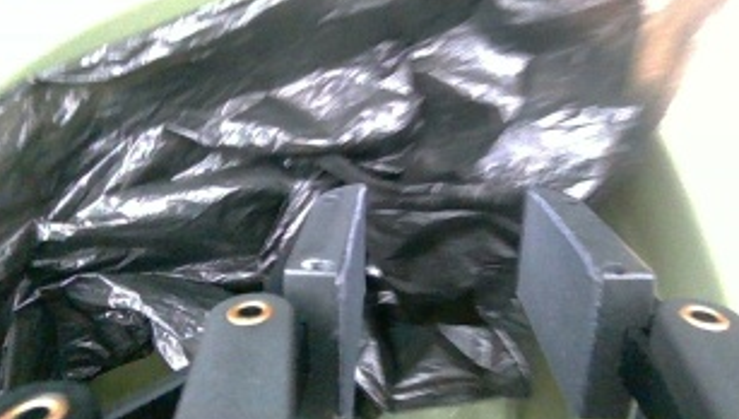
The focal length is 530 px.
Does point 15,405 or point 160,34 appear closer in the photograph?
point 15,405

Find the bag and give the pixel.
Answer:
(364, 104)

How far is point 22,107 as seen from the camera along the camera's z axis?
5.02 inches

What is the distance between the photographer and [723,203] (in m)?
0.303

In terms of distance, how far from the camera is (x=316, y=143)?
12.5 centimetres

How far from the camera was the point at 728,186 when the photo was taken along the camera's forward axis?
30.6 centimetres

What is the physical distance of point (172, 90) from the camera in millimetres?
135

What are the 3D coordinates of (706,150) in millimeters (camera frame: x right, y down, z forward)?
(212, -37, 317)

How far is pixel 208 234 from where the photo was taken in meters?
0.132

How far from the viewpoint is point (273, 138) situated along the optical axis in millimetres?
127

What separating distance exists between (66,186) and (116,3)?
6.0 cm

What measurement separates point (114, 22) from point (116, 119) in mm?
40

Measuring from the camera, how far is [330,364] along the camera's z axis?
0.254 feet

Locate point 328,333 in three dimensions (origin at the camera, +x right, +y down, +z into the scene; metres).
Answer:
(-0.006, 0.018, 0.076)

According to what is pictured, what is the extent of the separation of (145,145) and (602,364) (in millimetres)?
117

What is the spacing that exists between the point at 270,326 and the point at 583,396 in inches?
1.89

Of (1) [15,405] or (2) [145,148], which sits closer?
(1) [15,405]
